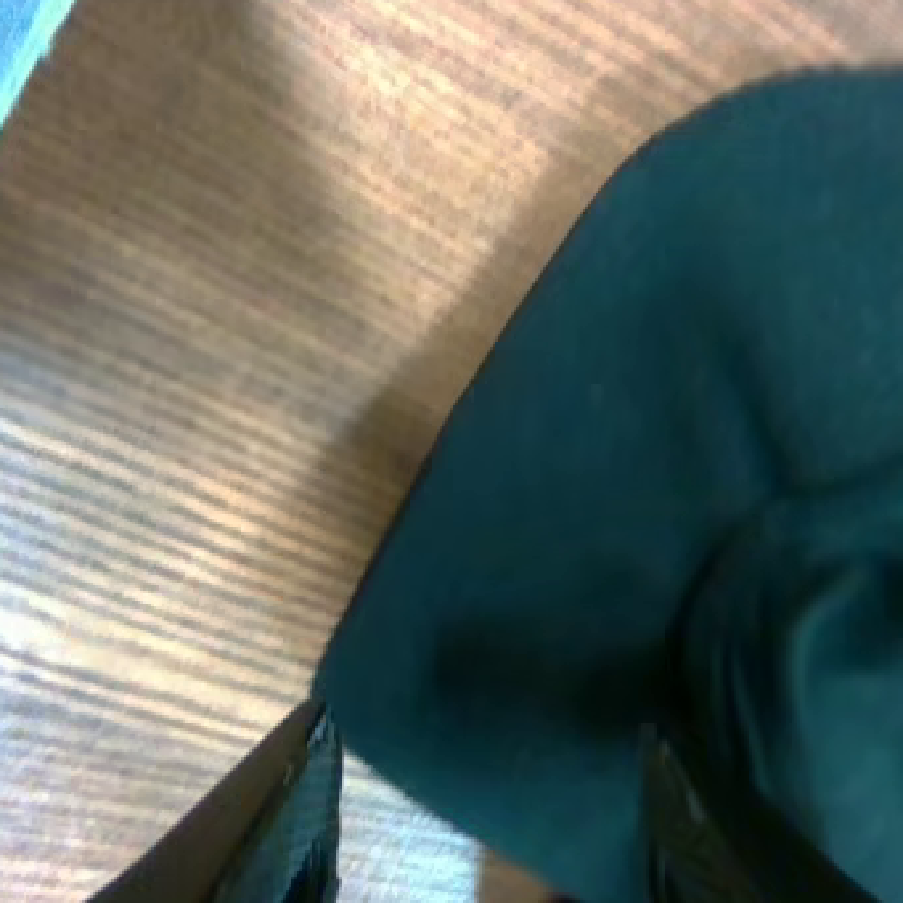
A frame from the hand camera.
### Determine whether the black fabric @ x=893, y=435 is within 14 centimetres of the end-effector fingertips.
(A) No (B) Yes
B

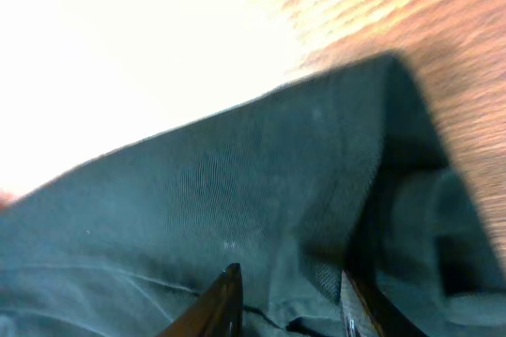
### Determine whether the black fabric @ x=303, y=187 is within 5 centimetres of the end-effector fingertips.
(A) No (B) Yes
B

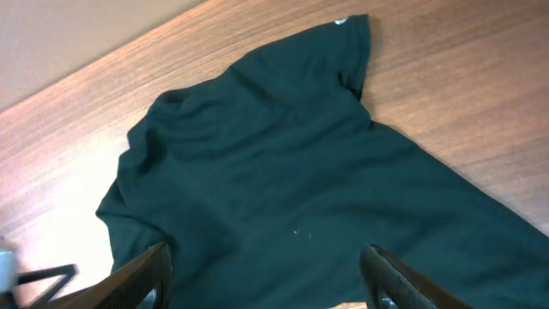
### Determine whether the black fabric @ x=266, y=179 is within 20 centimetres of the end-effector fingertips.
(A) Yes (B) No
B

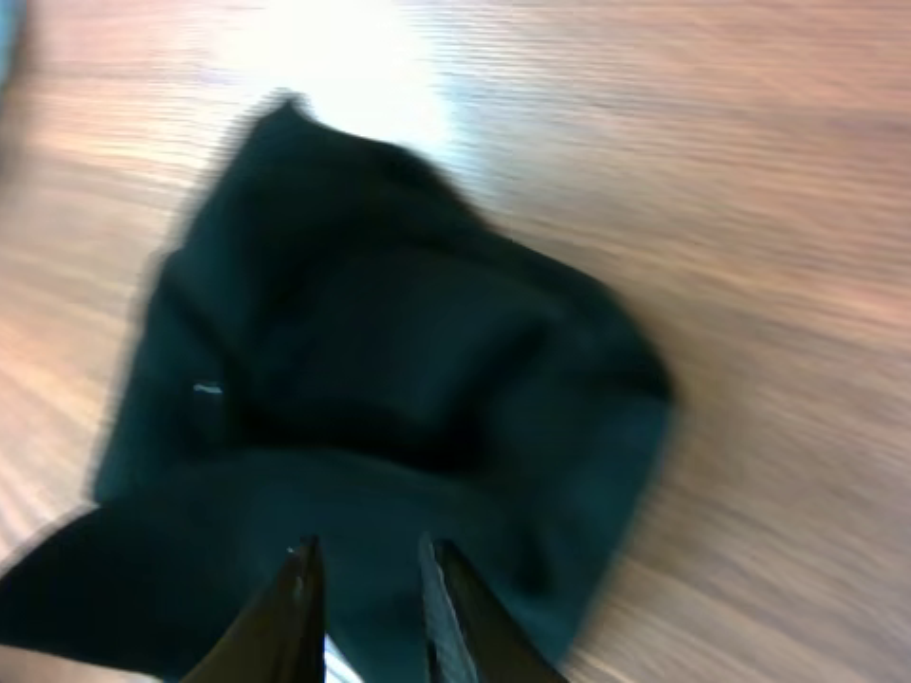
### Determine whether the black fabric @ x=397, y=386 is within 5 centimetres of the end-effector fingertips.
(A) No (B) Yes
A

